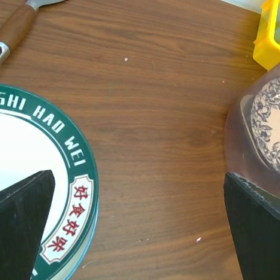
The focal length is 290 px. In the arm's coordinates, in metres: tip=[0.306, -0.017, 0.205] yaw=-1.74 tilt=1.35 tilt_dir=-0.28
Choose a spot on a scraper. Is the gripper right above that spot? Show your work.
Scraper: at (32, 4)
Spot straight below the gripper: (68, 227)
Gap right in the image ≈ -0.081 m
Gap up in the image ≈ 0.276 m
Image right, in the arm's axes = (cos(yaw), sin(yaw)) = (cos(-1.74), sin(-1.74)) = (-0.168, -0.986)
Image up, in the arm's axes = (-sin(yaw), cos(yaw)) = (0.986, -0.168)
Move = gap right × image right + gap up × image up = -0.081 × (-0.168, -0.986) + 0.276 × (0.986, -0.168) = (0.286, 0.033) m
New position = tip + move = (0.306, -0.017) + (0.286, 0.033) = (0.592, 0.016) m
Distance to move = √(0.286² + 0.033²) = 0.288 m
Lined up (within 0.02 m)? 0.288 ≥ 0.02, so no
